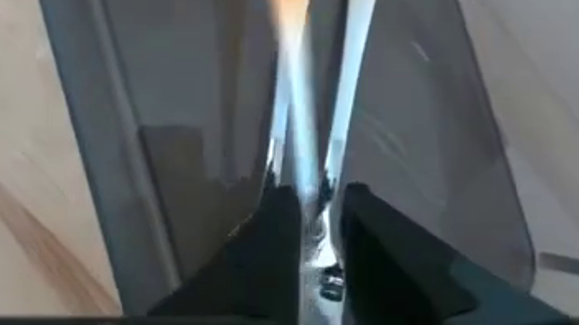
Q: Suppose the lens faces north horizontally: is the bin at (494,146) more to the east or west of the image centre?
A: East.
Q: If you were moving the bin at (494,146) instead, would you move it left or right, as the camera sees it, to put it dead centre?
A: Left.
